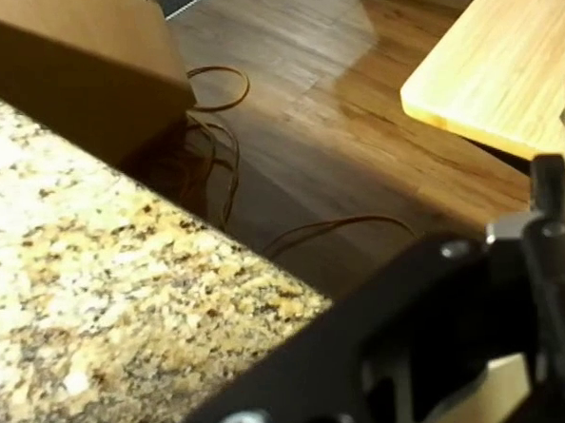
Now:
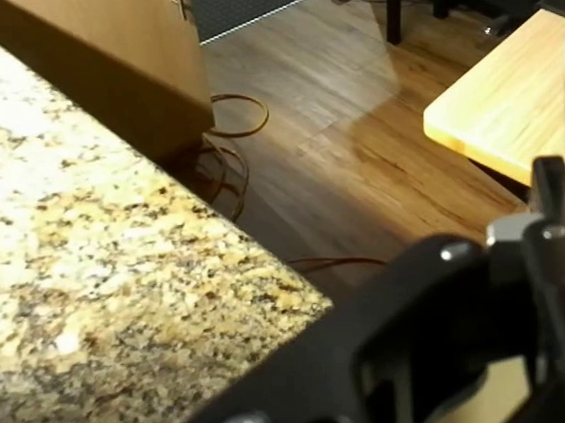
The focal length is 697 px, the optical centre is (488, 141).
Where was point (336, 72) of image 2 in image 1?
[310, 30]
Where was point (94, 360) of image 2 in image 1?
[106, 397]
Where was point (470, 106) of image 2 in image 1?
[447, 79]
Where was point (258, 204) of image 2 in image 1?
[252, 176]
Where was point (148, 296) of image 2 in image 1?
[150, 322]
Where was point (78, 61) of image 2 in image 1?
[44, 58]
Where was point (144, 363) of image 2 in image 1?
[156, 393]
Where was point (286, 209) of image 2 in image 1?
[282, 176]
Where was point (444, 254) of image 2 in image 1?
on the gripper
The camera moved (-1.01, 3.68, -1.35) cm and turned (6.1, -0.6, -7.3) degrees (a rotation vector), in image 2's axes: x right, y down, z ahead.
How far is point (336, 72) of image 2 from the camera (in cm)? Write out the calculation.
In image 1: (310, 30)
Lens distortion: small
Corrected for the turn = (310, 30) rotated by (-6.1, 0.6, 7.3) degrees = (331, 84)
Disparity in y = 84 - 72 = 12 px
Pixels from centre = 84 - 141 = -57 px
Depth = (focal length · move down - pixels from centre · move ahead) / disparity = (697 · 3.68 - (-57) · (-1.35)) / 12 = (2564.96 - 76.95) / 12 = 2488.01 / 12 = 207.3 cm
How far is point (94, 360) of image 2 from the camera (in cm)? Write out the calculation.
In image 1: (106, 397)
Lens distortion: small
Corrected for the turn = (106, 397) rotated by (-6.1, 0.6, 7.3) degrees = (64, 430)
Disparity in y = 430 - 360 = 70 px
Pixels from centre = 430 - 141 = 289 px
Depth = (focal length · move down - pixels from centre · move ahead) / disparity = (697 · 3.68 - 289 · (-1.35)) / 70 = (2564.96 - (-390.15)) / 70 = 2955.11 / 70 = 42.2 cm
